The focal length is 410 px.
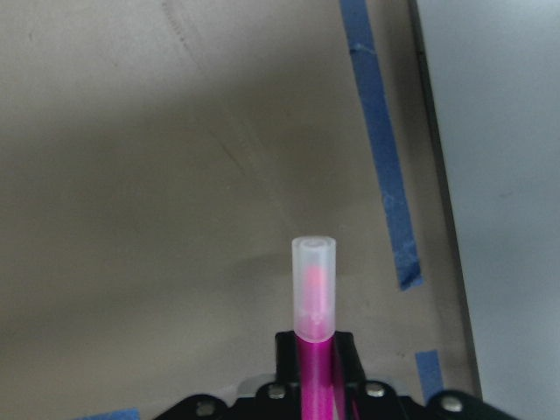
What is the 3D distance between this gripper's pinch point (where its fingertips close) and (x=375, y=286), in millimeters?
42

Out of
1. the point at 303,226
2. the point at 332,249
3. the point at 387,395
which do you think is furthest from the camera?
the point at 303,226

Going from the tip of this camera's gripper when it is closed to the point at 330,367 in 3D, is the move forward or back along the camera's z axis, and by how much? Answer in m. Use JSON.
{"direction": "back", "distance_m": 0.028}

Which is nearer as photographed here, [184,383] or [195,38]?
[195,38]

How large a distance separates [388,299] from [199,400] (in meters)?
0.099

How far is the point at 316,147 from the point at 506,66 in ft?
0.254

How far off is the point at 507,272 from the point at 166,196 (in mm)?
146

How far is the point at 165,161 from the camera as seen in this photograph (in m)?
0.171

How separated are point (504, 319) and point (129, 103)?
0.596 ft

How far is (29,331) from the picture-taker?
0.615 ft

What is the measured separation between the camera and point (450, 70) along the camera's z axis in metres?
0.154

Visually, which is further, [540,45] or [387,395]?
[540,45]

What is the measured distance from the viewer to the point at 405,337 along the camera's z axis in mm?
182

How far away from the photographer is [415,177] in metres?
0.169

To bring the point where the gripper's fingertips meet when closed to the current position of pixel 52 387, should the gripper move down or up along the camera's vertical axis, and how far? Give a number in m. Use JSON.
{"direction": "down", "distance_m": 0.026}

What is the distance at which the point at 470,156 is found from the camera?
0.159 m

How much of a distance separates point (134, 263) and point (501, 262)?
157mm

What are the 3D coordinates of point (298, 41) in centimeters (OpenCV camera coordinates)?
(0.7, -6.7, 16.0)

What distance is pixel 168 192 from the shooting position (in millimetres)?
173

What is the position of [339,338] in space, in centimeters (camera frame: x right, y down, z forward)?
(2.1, 4.6, 14.6)

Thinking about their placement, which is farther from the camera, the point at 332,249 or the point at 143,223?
the point at 143,223

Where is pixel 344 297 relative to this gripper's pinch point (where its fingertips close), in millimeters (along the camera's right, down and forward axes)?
(15, -20, 19)

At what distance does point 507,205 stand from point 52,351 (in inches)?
8.30

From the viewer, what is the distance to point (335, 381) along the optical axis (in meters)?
0.125

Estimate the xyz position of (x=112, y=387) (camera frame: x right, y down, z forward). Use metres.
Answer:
(-0.080, 0.083, 0.192)

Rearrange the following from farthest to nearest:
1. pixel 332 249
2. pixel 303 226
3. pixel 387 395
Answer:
pixel 303 226 → pixel 332 249 → pixel 387 395

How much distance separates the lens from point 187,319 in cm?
18.4
